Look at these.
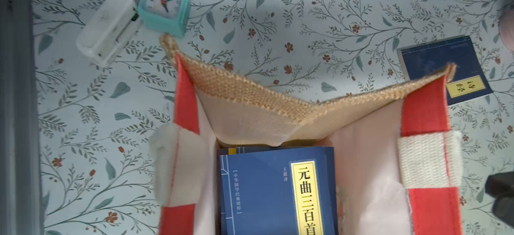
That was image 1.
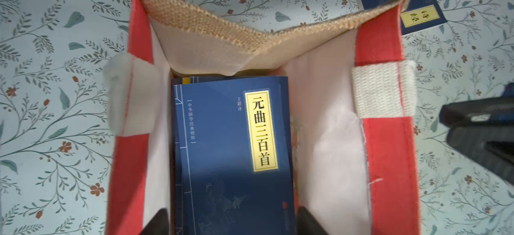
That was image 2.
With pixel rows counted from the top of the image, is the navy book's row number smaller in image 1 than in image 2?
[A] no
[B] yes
[A]

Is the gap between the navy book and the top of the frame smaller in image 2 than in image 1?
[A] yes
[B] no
[A]

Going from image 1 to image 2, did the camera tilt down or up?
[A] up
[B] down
[B]

